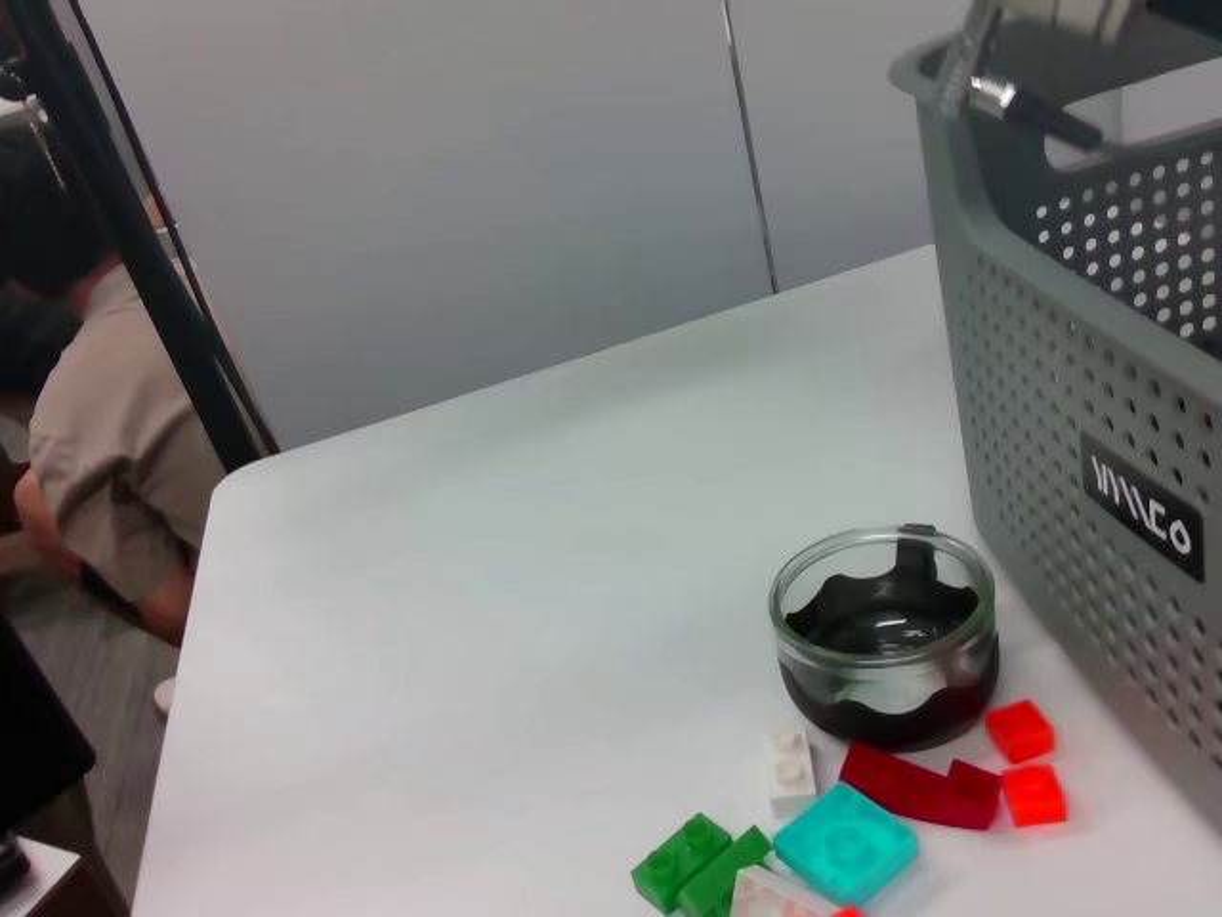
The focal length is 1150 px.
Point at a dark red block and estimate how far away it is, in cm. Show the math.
Position in the image: (957, 801)
Edge pixels: (840, 774), (996, 801)
Span in pixels = √((996 - 840)² + (801 - 774)²) = 158 px
Actual span ≈ 4.8 cm
Depth = focal length × actual span / span in pixels = 1150 × 4.8 / 158 = 34.9 cm
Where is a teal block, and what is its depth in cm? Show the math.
Position in the image: (846, 845)
Edge pixels: (810, 809), (885, 883)
Span in pixels = √((885 - 810)² + (883 - 809)²) = 105 px
Actual span ≈ 3.1 cm
Depth = focal length × actual span / span in pixels = 1150 × 3.1 / 105 = 34.0 cm
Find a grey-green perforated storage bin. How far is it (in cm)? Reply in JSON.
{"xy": [1045, 342], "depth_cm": 33.5}
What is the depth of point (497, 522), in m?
0.578
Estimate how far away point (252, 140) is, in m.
0.744
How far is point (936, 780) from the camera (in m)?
0.369
